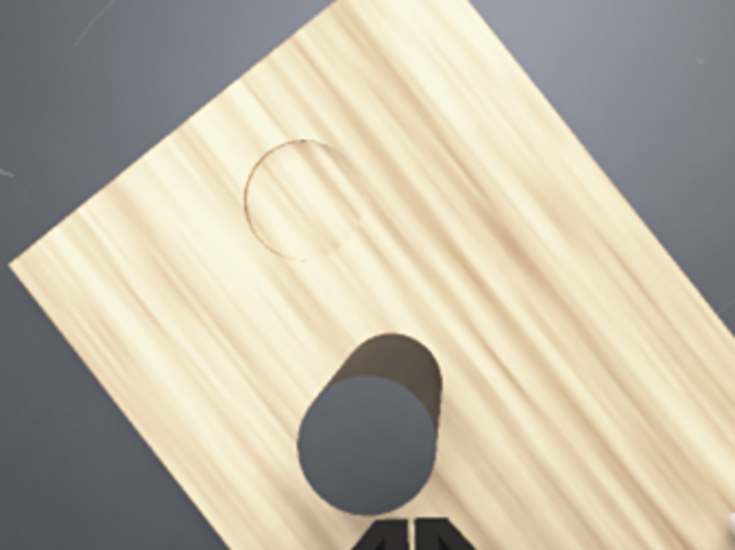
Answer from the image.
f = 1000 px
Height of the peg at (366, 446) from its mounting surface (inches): 2.5 in
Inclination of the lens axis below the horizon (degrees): 84 deg
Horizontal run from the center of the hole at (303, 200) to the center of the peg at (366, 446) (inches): 1.8 in
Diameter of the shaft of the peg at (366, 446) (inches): 0.9 in
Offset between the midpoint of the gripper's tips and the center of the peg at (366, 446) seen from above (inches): 0.4 in
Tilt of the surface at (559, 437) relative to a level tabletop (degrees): 0 deg
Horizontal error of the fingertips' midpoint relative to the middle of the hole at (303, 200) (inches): 2.2 in
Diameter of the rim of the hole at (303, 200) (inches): 1.1 in
